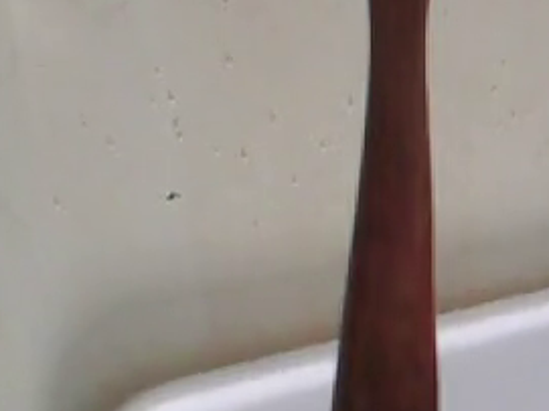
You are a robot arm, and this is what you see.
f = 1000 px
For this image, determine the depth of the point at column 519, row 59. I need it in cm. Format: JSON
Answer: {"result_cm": 38.0}
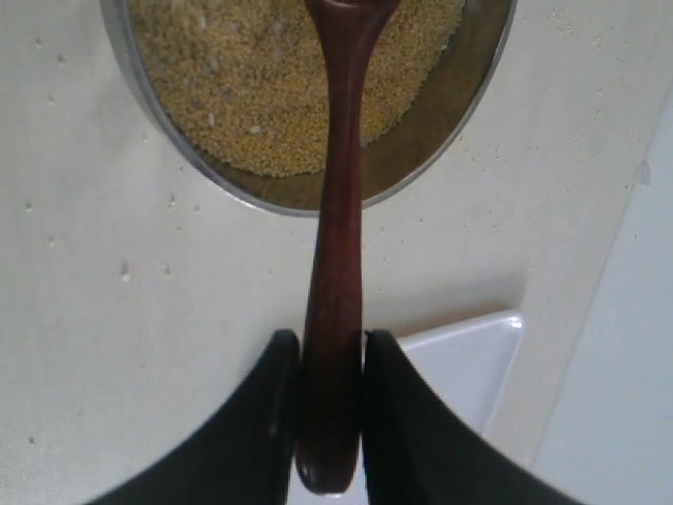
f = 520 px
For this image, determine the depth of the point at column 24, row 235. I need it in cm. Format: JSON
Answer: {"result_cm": 18.2}
